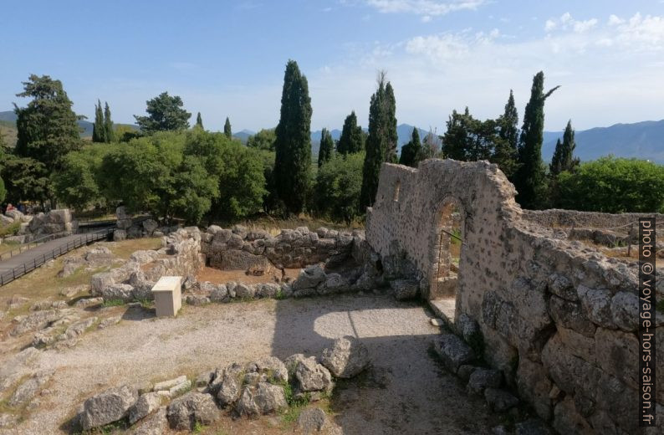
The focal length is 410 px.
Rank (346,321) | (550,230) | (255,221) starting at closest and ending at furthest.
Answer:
(550,230) → (346,321) → (255,221)

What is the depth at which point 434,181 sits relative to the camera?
37.5 ft

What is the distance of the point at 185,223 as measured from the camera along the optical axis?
975 inches

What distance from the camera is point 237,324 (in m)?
10.3

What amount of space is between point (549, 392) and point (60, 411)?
795 cm

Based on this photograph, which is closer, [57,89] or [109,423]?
[109,423]

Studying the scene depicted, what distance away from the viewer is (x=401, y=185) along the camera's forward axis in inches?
561

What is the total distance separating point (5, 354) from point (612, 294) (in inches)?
462

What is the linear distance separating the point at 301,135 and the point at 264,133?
28.9 meters

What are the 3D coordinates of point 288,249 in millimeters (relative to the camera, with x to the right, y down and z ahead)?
(-1991, 1488, 18922)

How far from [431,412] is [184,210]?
61.8ft

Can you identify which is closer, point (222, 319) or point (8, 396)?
point (8, 396)

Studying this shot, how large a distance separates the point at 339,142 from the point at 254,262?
77.9ft

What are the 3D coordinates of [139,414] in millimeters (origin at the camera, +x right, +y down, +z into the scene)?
(-3051, 3117, 6480)

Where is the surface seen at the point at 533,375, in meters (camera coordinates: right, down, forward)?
(3.25, 2.55, 6.62)

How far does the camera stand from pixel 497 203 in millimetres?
8219

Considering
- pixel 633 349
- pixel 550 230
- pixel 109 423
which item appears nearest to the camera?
pixel 633 349

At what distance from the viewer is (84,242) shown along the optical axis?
1981cm

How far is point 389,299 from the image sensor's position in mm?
11875

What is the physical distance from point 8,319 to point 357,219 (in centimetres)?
1944

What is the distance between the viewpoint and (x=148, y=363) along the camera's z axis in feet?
27.6

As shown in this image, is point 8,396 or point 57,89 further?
point 57,89

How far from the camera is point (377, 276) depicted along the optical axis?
14.1m
